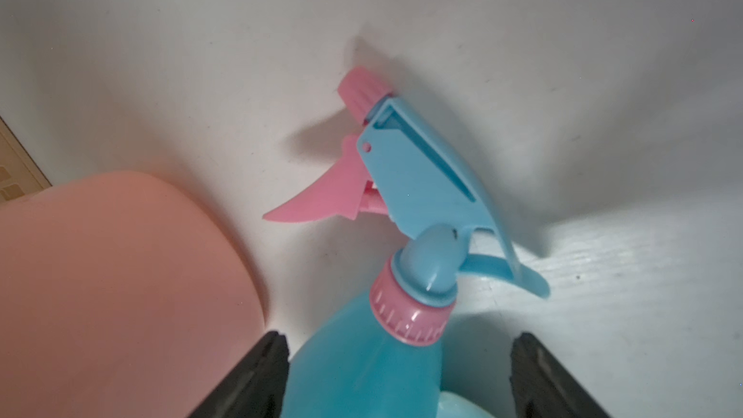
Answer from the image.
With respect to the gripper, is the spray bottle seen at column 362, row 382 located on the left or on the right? left
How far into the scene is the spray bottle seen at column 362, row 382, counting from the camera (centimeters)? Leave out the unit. 10.6
